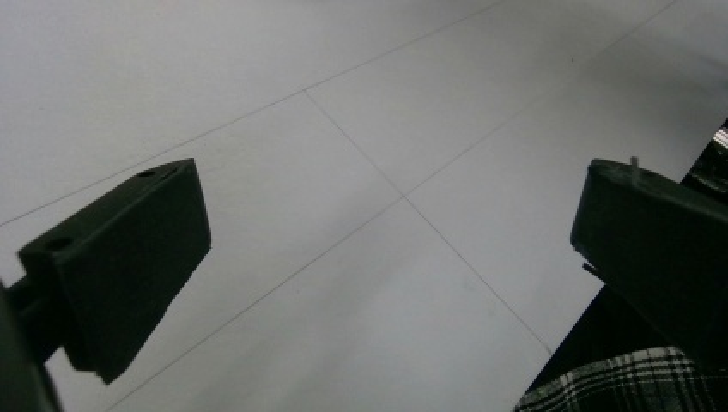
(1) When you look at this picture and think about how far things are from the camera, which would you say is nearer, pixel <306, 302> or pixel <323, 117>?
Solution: pixel <306, 302>
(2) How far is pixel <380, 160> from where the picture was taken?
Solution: 21.7 centimetres
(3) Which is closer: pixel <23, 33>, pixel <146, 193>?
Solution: pixel <146, 193>
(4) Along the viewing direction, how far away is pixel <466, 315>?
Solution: 18.2 centimetres
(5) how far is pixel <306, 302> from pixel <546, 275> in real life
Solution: 13.0 centimetres
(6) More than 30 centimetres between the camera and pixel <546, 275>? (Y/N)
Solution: N
